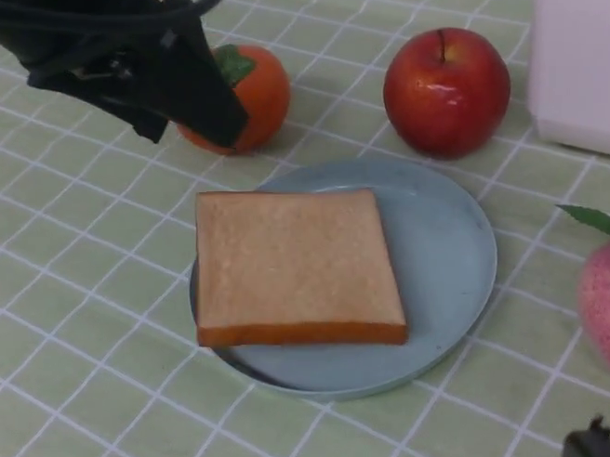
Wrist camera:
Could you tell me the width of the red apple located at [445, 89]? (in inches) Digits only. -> 3.1
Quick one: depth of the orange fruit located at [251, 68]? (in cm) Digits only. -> 59.3
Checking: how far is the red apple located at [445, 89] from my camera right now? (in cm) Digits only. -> 52.0
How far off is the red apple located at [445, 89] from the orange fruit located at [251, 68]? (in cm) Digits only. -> 14.6
